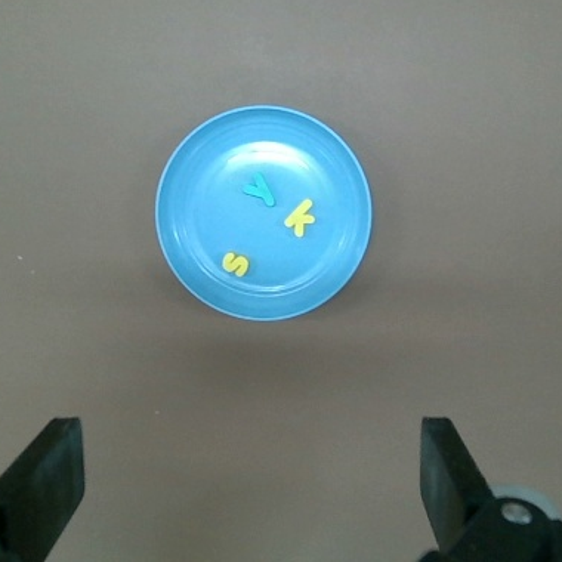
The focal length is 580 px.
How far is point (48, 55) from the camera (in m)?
0.532
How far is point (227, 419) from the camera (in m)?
0.568
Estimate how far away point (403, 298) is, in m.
0.556
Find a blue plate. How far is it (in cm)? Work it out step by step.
Pixel: (263, 198)
Edge pixels: (156, 213), (370, 213)
Apparent size = 370 - 156 = 214 px
Physical size ≈ 19.6 cm
Distance = focal length * physical size / apparent size = 580 * 19.6 / 214 = 53.1 cm
